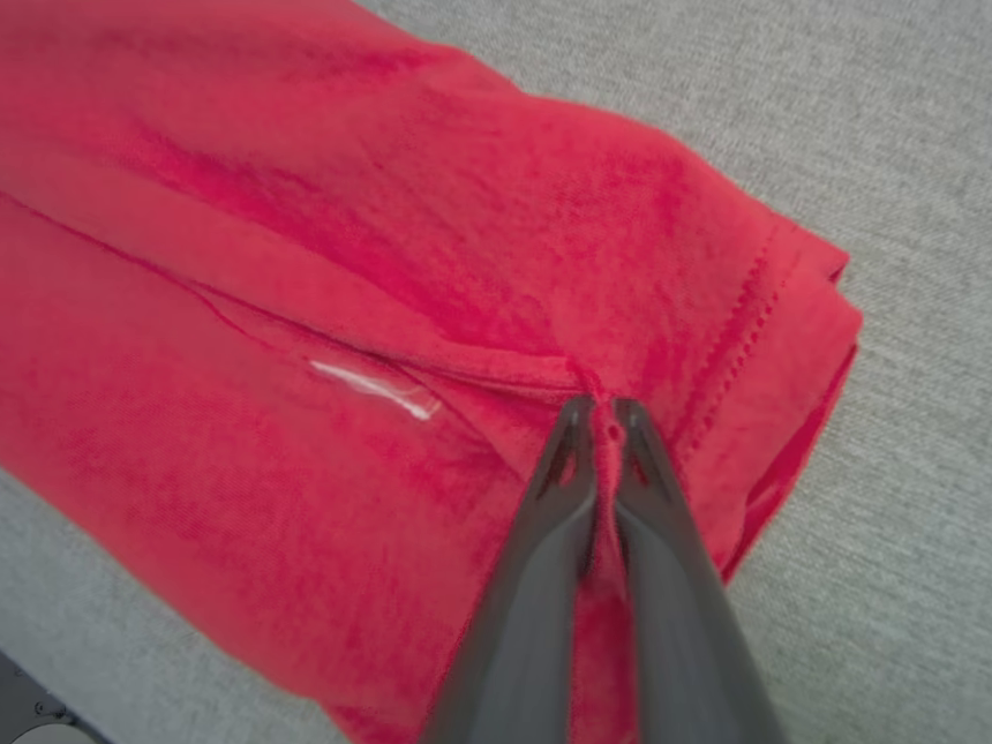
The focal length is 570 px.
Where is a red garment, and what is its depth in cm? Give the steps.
Pixel: (306, 293)
Edges: (103, 544), (434, 44)
Apparent span = sqrt((434 - 103)^2 + (544 - 44)^2) = 600 px
Actual span: about 13.4 cm
Distance = focal length * actual span / apparent span = 570 * 13.4 / 600 = 12.7 cm
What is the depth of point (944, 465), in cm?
11.1
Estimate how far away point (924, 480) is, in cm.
11.1
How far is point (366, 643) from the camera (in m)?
0.113
